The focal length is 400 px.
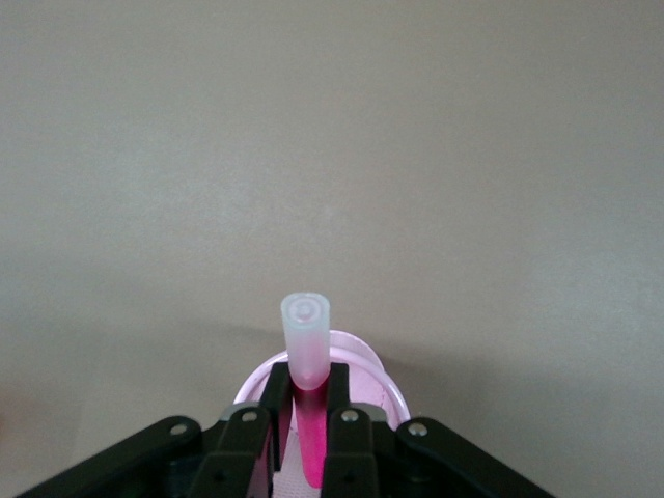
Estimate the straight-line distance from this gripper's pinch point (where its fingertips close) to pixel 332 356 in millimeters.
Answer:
33

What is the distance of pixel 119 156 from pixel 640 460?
0.436 meters

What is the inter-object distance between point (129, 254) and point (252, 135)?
0.425 ft

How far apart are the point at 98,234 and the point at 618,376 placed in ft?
1.292

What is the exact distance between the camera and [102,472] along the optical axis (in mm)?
93

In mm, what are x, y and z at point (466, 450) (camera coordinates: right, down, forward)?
(33, 50, 102)

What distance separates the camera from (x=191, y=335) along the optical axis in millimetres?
294

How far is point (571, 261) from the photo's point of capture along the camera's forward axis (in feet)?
0.948

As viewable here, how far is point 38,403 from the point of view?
29.4 centimetres

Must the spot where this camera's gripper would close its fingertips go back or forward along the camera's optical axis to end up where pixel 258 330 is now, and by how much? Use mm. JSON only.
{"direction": "forward", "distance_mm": 129}

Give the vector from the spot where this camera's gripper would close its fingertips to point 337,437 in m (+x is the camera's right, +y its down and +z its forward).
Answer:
(0.011, -0.013, -0.057)

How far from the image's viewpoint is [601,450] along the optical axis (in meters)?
0.277

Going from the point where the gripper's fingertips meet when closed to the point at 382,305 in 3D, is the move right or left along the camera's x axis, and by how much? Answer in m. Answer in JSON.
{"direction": "right", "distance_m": 0.045}

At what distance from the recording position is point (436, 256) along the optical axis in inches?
11.53

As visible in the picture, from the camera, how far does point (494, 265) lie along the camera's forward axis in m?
0.291

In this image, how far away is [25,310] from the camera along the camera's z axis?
0.300 metres

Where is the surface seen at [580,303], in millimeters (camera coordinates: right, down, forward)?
(176, 36, 286)

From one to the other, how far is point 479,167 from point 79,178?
0.305 m

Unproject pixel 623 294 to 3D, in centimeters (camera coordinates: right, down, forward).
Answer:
(20.7, 2.9, 28.6)

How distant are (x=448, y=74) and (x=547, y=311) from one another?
0.626 ft

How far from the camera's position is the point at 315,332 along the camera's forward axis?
5.08 inches

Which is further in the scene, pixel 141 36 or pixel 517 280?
pixel 141 36

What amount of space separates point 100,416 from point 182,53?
0.926 feet

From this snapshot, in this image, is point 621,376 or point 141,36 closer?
point 621,376

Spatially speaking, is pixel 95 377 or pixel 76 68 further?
pixel 76 68
